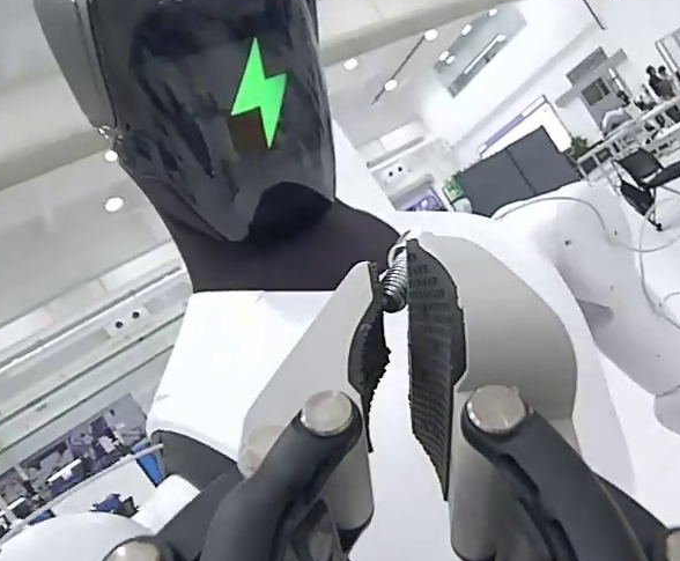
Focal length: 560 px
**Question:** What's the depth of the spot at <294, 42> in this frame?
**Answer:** 0.38 metres

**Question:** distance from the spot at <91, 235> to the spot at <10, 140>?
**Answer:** 1.98 metres

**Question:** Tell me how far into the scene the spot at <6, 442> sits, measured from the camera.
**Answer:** 6.34 metres

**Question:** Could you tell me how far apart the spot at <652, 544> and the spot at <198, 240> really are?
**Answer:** 0.39 metres

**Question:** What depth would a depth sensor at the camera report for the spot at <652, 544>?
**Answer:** 0.07 metres

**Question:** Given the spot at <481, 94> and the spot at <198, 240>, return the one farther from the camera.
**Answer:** the spot at <481, 94>

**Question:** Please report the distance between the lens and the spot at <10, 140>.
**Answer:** 4.82 metres

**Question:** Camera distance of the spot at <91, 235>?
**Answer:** 6.69 metres

